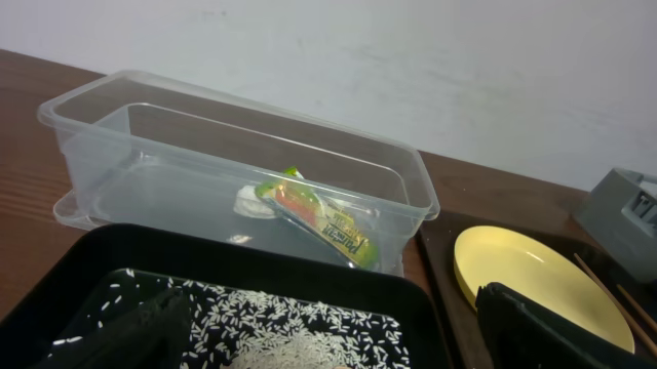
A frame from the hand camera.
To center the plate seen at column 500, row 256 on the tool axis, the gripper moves 20.7 centimetres to the right and 18.5 centimetres down.
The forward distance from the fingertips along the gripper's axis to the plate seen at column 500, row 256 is 25.6 centimetres.
